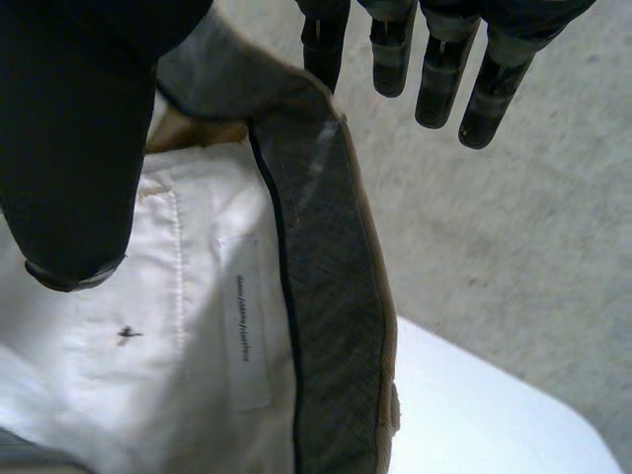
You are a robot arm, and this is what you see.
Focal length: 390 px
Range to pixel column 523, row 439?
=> The camera is 44.6 cm from pixel column 523, row 439.
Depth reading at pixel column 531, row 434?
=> That's 46.5 cm.
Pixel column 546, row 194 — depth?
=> The depth is 54.7 cm.
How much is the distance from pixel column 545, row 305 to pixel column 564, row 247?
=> Around 9.1 cm.
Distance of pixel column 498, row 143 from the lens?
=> I'd say 55.3 cm.
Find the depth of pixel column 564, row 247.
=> Depth: 55.1 cm.
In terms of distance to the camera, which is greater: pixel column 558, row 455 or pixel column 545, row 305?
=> Pixel column 545, row 305 is further away.
